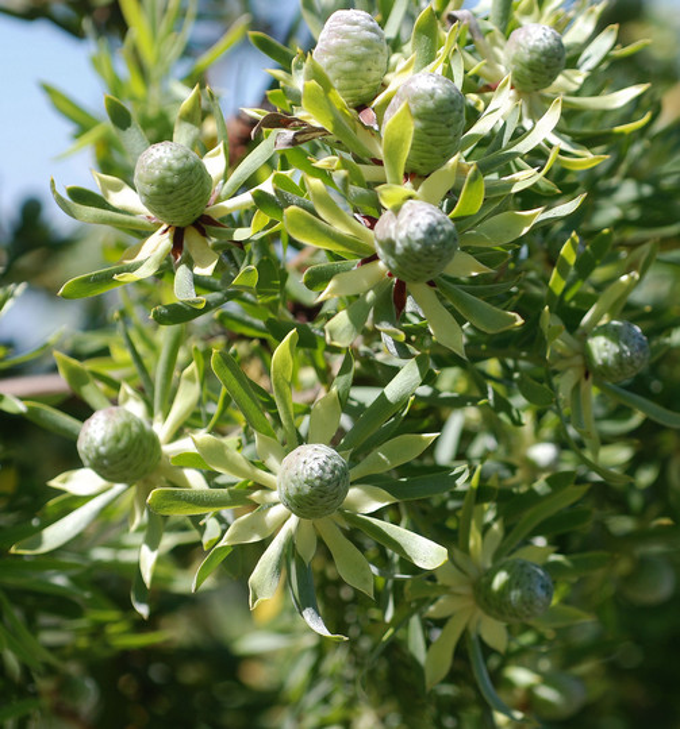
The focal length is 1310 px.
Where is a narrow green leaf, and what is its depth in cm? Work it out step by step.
Pixel: (68, 524)
Edges: (15, 554), (129, 486)
Apparent size = sqrt((129 - 15)^2 + (554 - 486)^2) = 133 px
Physical size ≈ 3.0 cm
Distance = focal length * physical size / apparent size = 1310 * 3.0 / 133 = 29.5 cm
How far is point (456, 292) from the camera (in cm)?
26.1
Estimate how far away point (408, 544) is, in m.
0.263
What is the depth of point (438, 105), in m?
0.248
